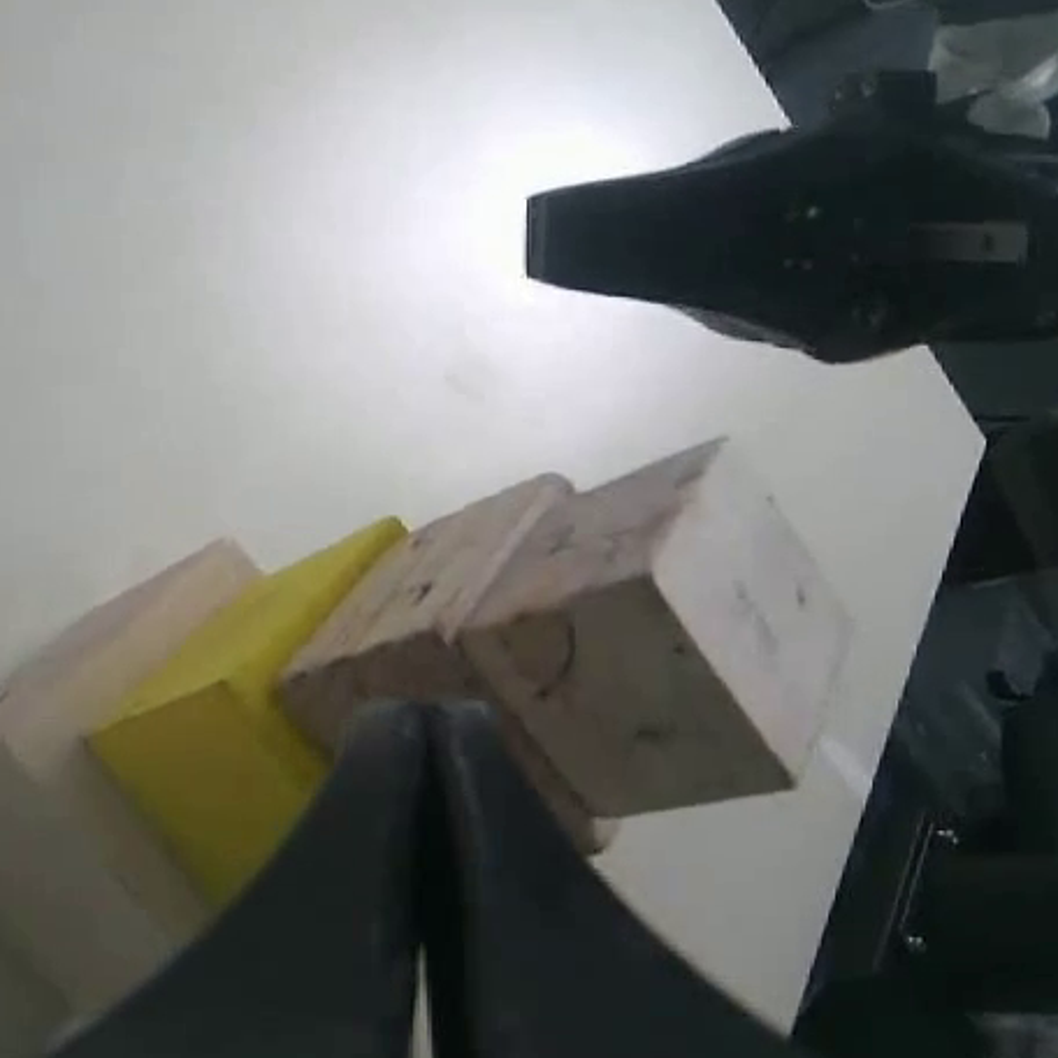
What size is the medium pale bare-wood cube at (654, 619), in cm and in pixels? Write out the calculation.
Real size ≈ 5.9 cm
Opposite edges: (560, 504), (791, 786)
Apparent size = sqrt((791 - 560)^2 + (786 - 504)^2) = 365 px
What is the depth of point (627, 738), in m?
0.17
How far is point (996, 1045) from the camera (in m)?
0.55
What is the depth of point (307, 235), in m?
0.46
